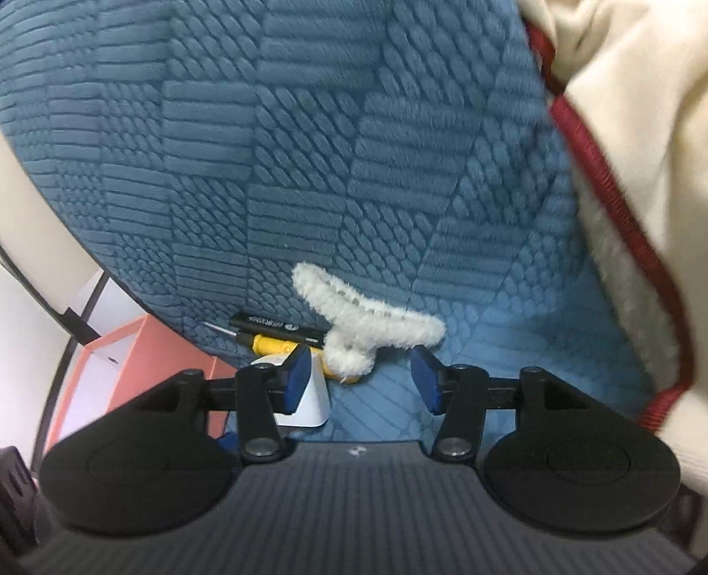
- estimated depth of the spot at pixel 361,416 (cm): 23.0
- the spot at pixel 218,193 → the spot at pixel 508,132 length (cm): 18.3
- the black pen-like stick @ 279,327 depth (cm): 27.6
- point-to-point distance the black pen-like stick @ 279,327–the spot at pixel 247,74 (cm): 20.1
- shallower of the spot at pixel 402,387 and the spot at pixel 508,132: spot at pixel 508,132
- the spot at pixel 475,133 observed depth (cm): 15.9
